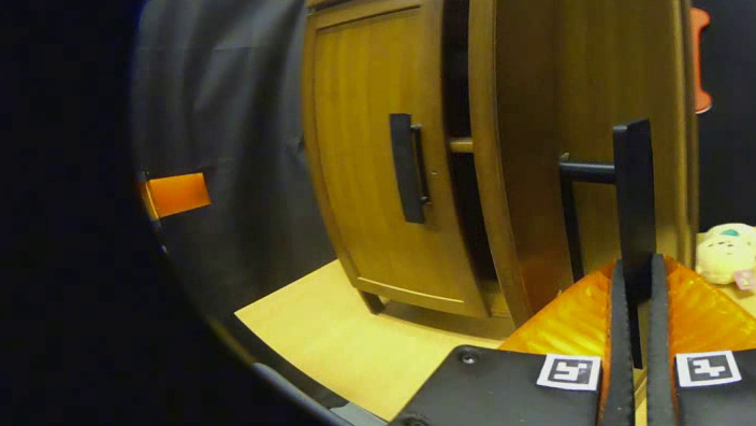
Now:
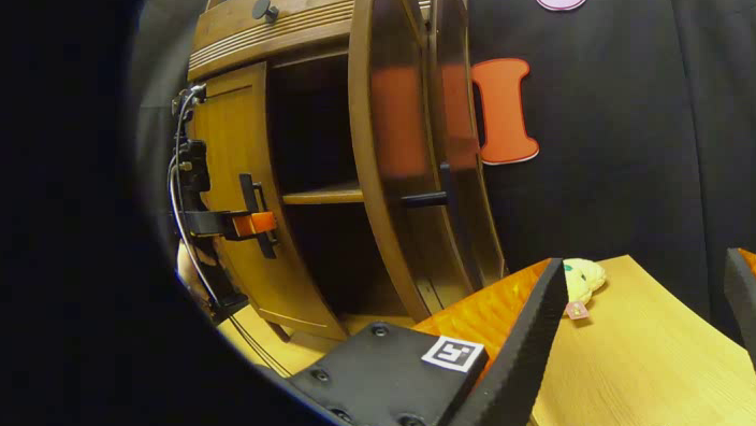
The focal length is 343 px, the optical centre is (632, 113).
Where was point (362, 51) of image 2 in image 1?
moved
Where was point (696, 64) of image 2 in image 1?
out of view
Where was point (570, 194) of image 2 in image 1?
[735, 155]
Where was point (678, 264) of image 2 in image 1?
out of view
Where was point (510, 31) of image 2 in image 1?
out of view
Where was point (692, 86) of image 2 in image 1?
out of view
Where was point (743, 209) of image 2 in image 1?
out of view
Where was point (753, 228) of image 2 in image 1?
out of view
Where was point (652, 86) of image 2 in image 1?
out of view
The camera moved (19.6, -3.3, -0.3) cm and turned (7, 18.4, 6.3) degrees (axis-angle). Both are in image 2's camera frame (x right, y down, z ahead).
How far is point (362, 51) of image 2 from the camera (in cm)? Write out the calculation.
In image 1: it moved, so can't triangulate
Depth ≈ 14.4 cm
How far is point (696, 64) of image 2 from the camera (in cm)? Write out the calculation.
In image 1: out of view, so can't triangulate
Depth ≈ 108.9 cm
